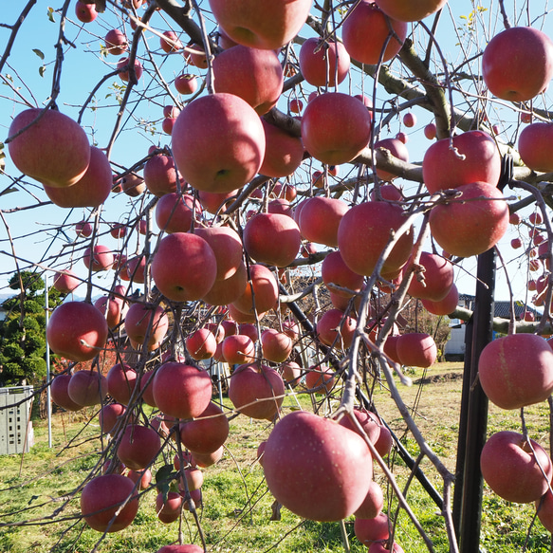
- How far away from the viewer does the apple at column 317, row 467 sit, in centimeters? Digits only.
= 56.3
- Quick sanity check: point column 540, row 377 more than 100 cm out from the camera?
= no
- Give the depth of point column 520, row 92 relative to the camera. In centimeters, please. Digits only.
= 83.9
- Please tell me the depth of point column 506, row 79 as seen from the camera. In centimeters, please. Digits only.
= 83.1
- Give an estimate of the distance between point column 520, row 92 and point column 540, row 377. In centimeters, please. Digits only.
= 32.8
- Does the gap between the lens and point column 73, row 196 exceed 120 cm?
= no
